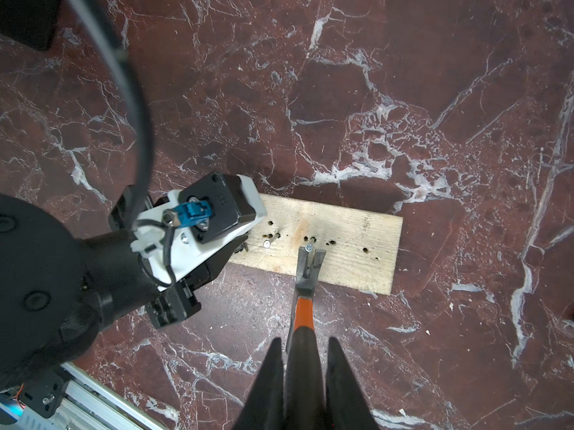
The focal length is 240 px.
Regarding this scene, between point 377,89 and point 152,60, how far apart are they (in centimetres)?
29.9

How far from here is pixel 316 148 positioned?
0.297 m

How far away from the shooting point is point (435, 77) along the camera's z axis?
0.264m

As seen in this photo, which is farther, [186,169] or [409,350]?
[186,169]

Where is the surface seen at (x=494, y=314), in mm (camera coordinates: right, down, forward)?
(242, 109, 266)

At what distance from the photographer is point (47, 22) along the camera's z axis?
35.1 centimetres

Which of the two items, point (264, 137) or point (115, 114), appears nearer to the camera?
point (264, 137)

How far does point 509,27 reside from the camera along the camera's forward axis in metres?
0.246

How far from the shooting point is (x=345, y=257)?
25.9 cm

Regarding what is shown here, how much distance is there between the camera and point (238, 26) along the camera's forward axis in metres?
0.309

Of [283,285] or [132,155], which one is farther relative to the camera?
[132,155]

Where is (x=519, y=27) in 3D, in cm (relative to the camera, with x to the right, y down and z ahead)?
(25.5, -19.2, 24.4)

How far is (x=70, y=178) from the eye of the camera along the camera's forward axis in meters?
0.373

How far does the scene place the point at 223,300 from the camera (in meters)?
0.335

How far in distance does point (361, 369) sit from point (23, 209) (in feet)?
1.104

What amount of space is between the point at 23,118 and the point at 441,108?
1.901 ft

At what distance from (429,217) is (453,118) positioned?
109 millimetres

